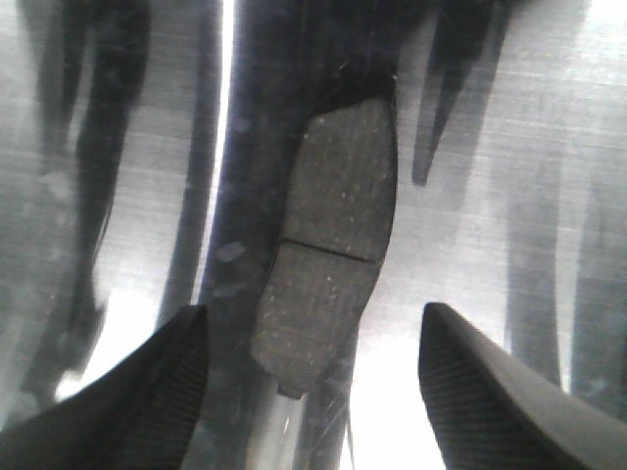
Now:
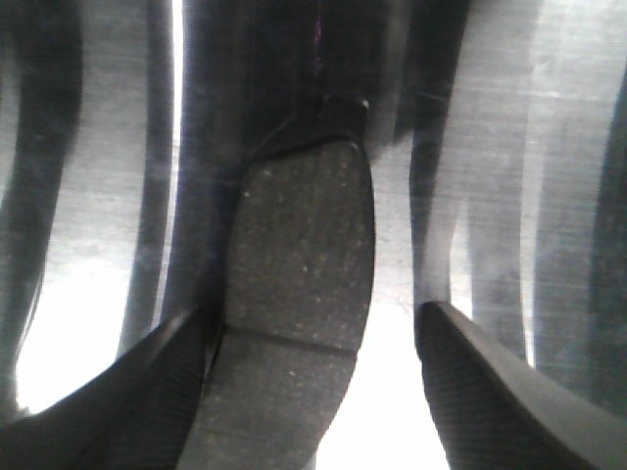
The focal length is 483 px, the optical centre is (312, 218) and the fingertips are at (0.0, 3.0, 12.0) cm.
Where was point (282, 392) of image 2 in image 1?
[321, 294]
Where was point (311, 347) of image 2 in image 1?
[344, 258]
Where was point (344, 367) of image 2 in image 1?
[368, 275]
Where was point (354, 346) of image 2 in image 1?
[376, 257]
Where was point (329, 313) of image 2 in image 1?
[360, 231]
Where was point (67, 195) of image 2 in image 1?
[132, 136]
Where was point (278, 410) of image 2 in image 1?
[317, 310]
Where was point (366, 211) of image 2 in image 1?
[391, 151]
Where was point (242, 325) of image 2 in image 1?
[295, 238]
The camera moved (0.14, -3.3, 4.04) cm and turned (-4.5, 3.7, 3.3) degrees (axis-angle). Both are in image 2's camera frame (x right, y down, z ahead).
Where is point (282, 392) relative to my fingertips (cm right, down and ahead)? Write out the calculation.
In image 1: (321, 294)
Lens distortion: small
Without the rotation = (321, 294) rotated by (4.5, -3.7, -3.3) degrees = (293, 256)
Disparity in y = 256 − 392 = -136 px
Pixels from centre = 256 − 218 = 38 px
Depth = (focal length × move down − pixels from centre × move ahead) ÷ disparity = (483 × (-3.3) − 38 × 4.04) ÷ (-136) = (-1593.9 − 153.52) ÷ (-136) = -1747.42 ÷ (-136) = 12.8 cm
Right of the camera = (x − centre x) × depth ÷ focal length = (282 − 312) × 12.8 ÷ 483 = -0.8 cm
Down from the camera = (y − centre y) × depth ÷ focal length = (392 − 218) × 12.8 ÷ 483 = 4.6 cm
Offset = (right, down, depth) − fingertips = (-0.8, 4.6, 12.8) − (0.0, 3.0, 12.0) = (-0.8, 1.6, 0.8) cm
Between the fingers? maybe
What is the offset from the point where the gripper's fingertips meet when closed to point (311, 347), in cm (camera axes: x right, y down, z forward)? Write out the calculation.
In image 1: (344, 258)
Lens distortion: small
Without the rotation = (344, 258) rotated by (4.5, -3.7, -3.3) degrees = (314, 219)
Disparity in y = 219 − 347 = -128 px
Pixels from centre = 219 − 218 = 1 px
Depth = (focal length × move down − pixels from centre × move ahead) ÷ disparity = (483 × (-3.3) − 1 × 4.04) ÷ (-128) = (-1593.9 − 4.04) ÷ (-128) = -1597.94 ÷ (-128) = 12.5 cm
Right of the camera = (x − centre x) × depth ÷ focal length = (311 − 312) × 12.5 ÷ 483 = 0.0 cm
Down from the camera = (y − centre y) × depth ÷ focal length = (347 − 218) × 12.5 ÷ 483 = 3.3 cm
Offset = (right, down, depth) − fingertips = (0.0, 3.3, 12.5) − (0.0, 3.0, 12.0) = (0.0, 0.3, 0.5) cm
Between the fingers? yes
